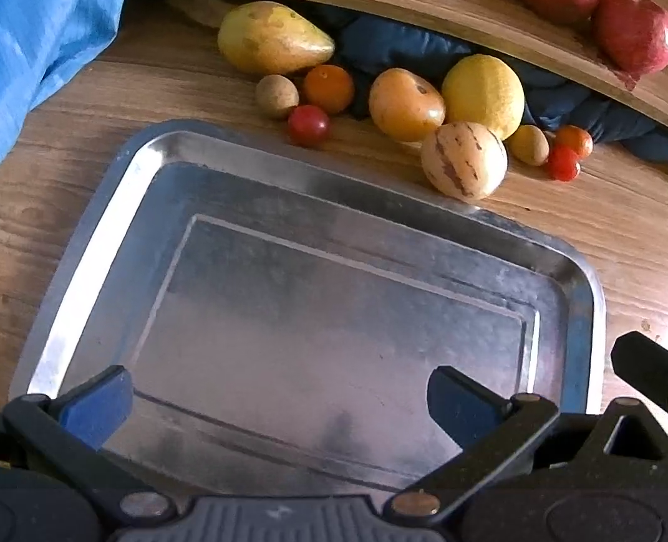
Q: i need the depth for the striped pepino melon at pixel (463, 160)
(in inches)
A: 9.7 inches
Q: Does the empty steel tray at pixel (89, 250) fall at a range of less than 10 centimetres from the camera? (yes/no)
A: no
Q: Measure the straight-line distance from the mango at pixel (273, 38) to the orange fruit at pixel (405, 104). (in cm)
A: 9.1 centimetres
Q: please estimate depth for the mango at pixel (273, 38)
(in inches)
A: 10.2 inches
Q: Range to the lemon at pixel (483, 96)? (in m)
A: 0.269 metres
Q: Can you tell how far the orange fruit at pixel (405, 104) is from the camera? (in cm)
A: 26.4 centimetres
